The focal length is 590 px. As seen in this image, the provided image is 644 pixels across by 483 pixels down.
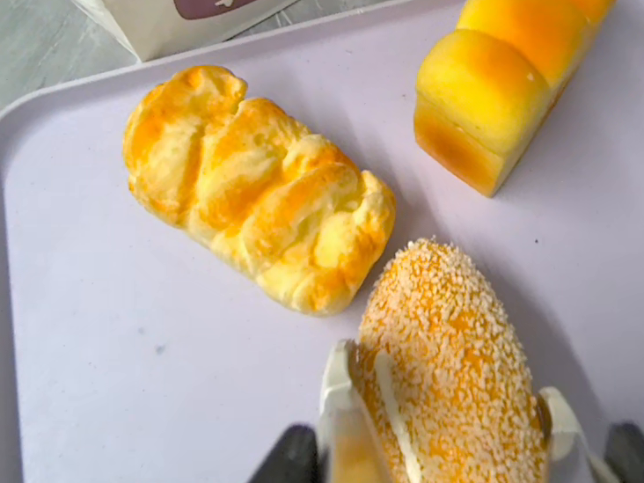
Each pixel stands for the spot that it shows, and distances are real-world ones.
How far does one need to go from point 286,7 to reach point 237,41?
0.036m

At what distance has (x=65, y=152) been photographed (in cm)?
29.3

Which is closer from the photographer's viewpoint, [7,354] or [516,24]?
[516,24]

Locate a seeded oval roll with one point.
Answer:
[440,335]

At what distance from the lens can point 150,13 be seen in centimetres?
26.2

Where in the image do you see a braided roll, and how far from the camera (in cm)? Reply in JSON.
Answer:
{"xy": [258, 190], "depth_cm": 23.8}

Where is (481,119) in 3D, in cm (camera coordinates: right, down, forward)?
(6.2, -4.4, 21.6)

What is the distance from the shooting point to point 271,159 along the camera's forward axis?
0.785 feet

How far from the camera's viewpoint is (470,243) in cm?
26.8

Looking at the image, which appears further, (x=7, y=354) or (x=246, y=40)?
(x=246, y=40)

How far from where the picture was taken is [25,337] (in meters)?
0.273

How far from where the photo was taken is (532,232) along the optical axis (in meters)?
0.267

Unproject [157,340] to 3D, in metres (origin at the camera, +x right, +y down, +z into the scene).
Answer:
(-0.062, 0.034, 0.268)

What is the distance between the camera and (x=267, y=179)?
0.239 meters

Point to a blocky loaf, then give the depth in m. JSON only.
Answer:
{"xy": [514, 54], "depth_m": 0.213}

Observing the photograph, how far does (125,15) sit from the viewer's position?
257mm

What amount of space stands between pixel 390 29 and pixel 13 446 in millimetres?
226

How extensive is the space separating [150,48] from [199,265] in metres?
0.096

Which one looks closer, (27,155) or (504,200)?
(504,200)

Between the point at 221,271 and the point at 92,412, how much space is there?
65 millimetres
